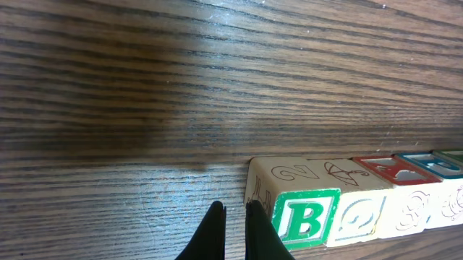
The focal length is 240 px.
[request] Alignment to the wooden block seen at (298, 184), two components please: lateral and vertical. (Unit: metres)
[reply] Right: 0.027 m / up: 0.011 m
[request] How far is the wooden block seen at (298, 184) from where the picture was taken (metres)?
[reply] Approximately 0.094 m
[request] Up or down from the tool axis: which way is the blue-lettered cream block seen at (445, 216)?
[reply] Down
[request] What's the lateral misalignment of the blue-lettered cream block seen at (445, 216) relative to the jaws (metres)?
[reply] Right: 0.113 m
